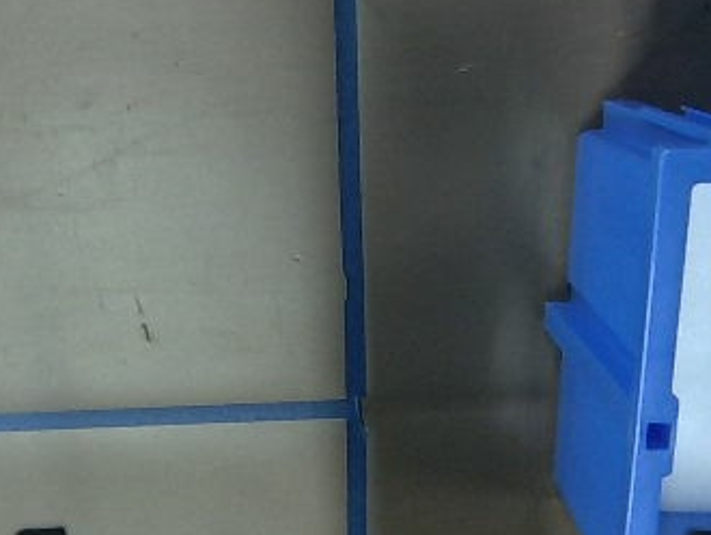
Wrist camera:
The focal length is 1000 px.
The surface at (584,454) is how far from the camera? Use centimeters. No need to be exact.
Around 45 centimeters.
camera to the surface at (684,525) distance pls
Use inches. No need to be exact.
Approximately 19 inches.
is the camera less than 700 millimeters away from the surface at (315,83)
Yep.
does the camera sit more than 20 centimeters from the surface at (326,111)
Yep.
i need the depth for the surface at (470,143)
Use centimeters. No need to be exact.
Roughly 47 centimeters.
